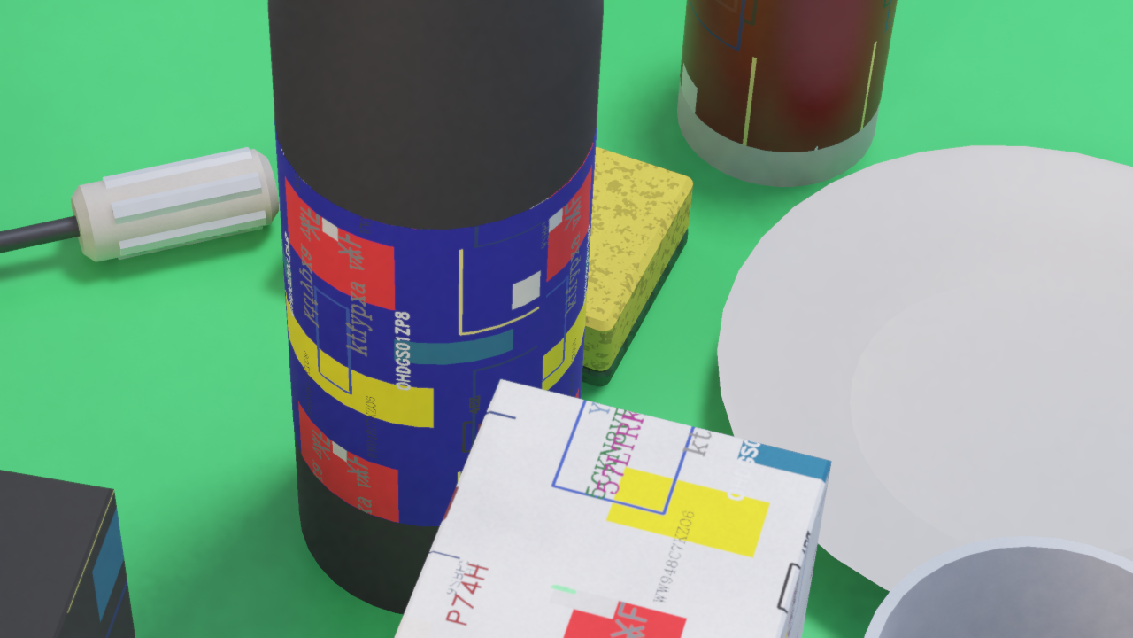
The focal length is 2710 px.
1. How far away from the viewer does the screwdriver at pixel (162, 207) sit?
(A) 14 inches
(B) 69 inches
(C) 151 inches
(D) 31 inches
(D) 31 inches
2. what is distance between the surface at (1090, 292) and the screwdriver at pixel (162, 207)
(A) 20 inches
(B) 36 inches
(C) 11 inches
(C) 11 inches
3. Between the surface at (443, 365) and the surface at (1090, 292), which is further from where the shot was taken?
(A) the surface at (443, 365)
(B) the surface at (1090, 292)
(B) the surface at (1090, 292)
4. What depth does the camera see the surface at (592, 34) at?
(A) 11 inches
(B) 24 inches
(C) 50 inches
(D) 5 inches
(B) 24 inches
